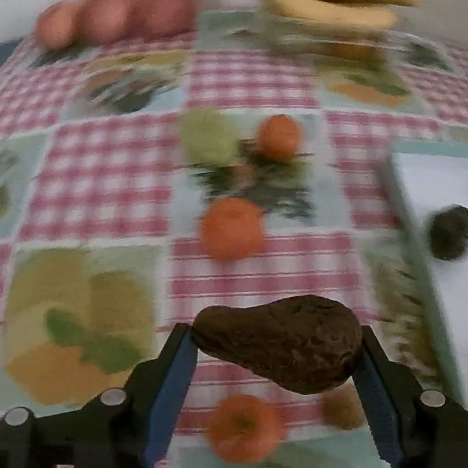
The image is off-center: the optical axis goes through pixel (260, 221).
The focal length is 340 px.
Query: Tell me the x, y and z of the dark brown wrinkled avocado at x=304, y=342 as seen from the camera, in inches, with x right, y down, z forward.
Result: (0.4, 1.2, 4.0)
